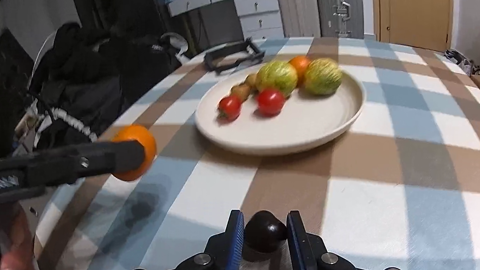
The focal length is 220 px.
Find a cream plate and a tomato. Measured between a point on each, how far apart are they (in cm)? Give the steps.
Cream plate: pixel (309, 121), depth ≈ 22.7 cm
Tomato: pixel (270, 99), depth ≈ 22.8 cm
Offset across the image ≈ 4.9 cm
Depth offset = 22.8 - 22.7 = 0.1 cm
Straight-line distance = √(offset across the image² + depth offset²) = √(4.9² + 0.1²) = 4.9 cm
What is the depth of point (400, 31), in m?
1.572
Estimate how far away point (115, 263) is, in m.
0.146
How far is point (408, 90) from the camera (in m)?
0.252
